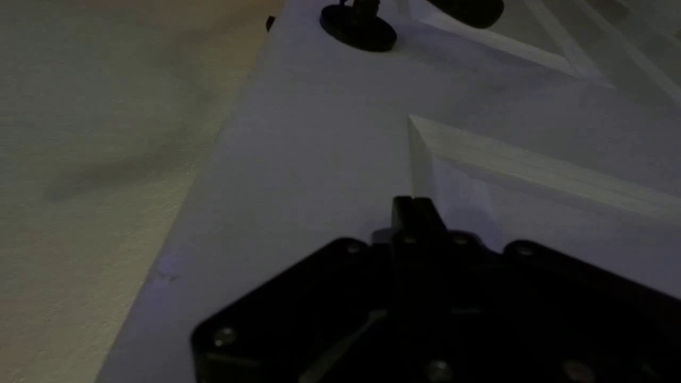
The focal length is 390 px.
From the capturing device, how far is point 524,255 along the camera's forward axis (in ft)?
0.40

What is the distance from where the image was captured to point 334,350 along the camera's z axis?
11.9 cm

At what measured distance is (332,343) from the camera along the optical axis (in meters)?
0.12

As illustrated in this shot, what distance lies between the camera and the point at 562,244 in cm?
22.0

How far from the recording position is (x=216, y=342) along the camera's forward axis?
3.32 inches
